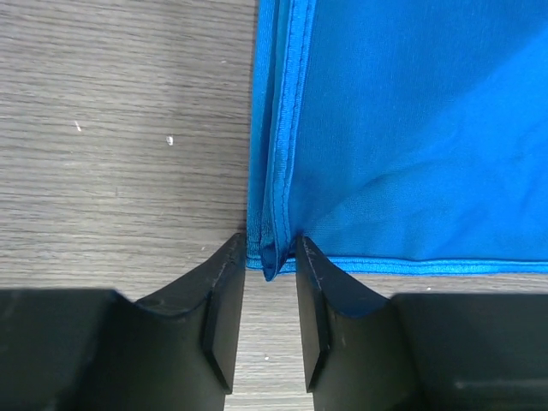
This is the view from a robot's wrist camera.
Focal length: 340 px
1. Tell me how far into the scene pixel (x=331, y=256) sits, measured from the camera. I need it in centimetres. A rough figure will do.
15 centimetres.
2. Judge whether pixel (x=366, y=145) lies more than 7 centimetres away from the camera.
Yes.
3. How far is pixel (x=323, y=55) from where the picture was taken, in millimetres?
121 millimetres.
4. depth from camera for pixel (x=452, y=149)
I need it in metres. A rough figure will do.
0.14 metres.
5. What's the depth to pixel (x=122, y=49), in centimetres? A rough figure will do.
12 centimetres.
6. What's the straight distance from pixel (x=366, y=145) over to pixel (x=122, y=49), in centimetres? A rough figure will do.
10 centimetres.
